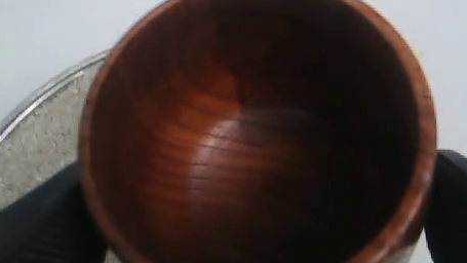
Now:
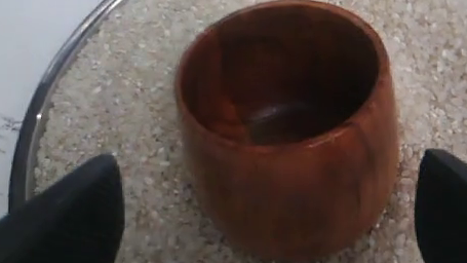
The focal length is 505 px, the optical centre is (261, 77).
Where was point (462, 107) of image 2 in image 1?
hidden
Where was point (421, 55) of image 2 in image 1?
hidden
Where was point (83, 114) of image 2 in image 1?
out of view
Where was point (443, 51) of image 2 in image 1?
hidden
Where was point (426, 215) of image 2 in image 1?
on the gripper
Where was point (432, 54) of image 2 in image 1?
hidden
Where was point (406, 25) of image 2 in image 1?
hidden
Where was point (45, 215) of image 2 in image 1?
on the gripper
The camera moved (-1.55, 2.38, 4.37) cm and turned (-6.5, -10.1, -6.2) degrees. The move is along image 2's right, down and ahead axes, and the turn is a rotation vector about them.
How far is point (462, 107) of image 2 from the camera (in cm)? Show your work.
Match in image 1: hidden, so can't triangulate
Depth by eye ≈ 20.1 cm
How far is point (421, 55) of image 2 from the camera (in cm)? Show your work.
Match in image 1: hidden, so can't triangulate
Depth by eye ≈ 21.7 cm
